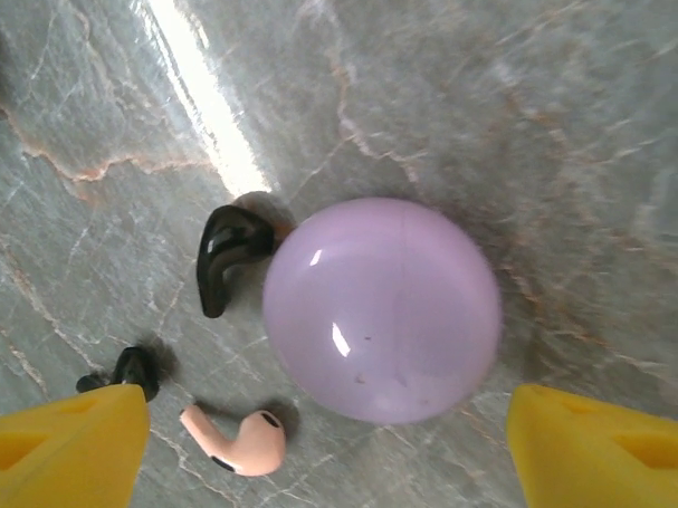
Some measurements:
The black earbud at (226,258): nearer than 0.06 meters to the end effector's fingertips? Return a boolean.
true
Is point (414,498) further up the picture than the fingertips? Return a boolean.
False.
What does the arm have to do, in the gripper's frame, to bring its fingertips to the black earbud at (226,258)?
The gripper should go 0.9 inches to the left, 1.0 inches up and 0.7 inches forward.
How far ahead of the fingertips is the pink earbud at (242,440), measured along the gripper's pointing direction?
0.5 inches along the approach axis.
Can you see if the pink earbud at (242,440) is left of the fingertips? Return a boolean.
true
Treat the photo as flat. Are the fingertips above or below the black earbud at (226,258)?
In the photo, the fingertips are below the black earbud at (226,258).
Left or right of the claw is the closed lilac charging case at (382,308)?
Right, I think.
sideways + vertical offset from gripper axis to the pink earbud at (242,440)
The in-plane displacement from the gripper axis to the pink earbud at (242,440) amounts to 0.9 inches to the left and 1.1 inches down.
